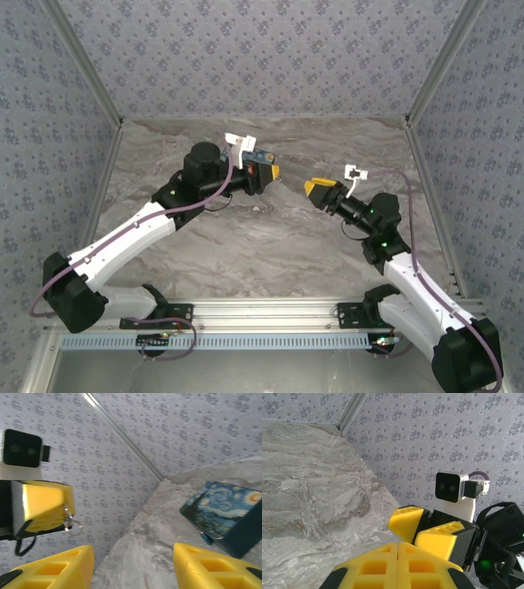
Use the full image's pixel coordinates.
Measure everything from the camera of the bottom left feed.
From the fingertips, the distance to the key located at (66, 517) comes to 10.8 centimetres.
